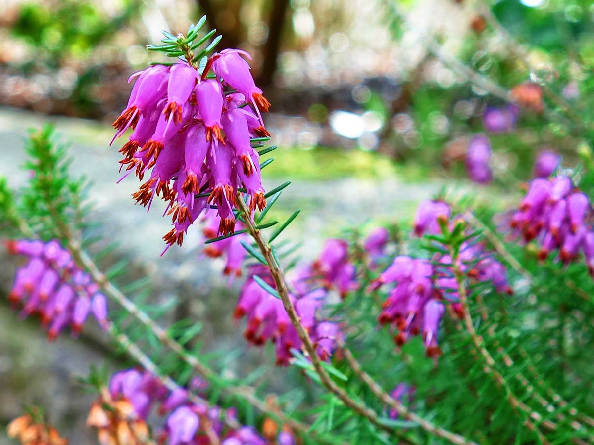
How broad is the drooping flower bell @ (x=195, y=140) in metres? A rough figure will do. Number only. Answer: 0.02
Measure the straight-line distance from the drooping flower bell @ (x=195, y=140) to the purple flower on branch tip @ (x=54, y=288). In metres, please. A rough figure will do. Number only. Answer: 0.08
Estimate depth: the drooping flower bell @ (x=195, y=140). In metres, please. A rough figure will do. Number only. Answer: 0.11
